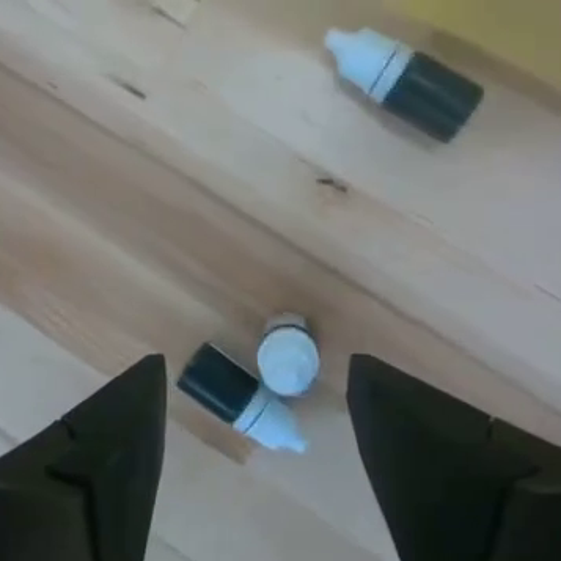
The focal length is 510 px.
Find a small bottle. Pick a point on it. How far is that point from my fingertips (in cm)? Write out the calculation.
Where the fingertips would meet: pixel (258, 374), depth ≈ 10.9 cm
Small bottle: pixel (418, 88), depth ≈ 14.8 cm
Ahead = object depth - fingertip depth = 14.8 - 10.9 = 3.9 cm
Right of the fingertips ≈ 5.1 cm
Down from the fingertips ≈ -7.6 cm
Distance = sqrt(ahead^2 + right^2 + down^2) = sqrt(3.9^2 + 5.1^2 + (-7.6)^2) = 9.9 cm
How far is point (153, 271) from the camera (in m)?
0.183
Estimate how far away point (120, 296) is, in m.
0.186
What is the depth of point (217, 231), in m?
0.178
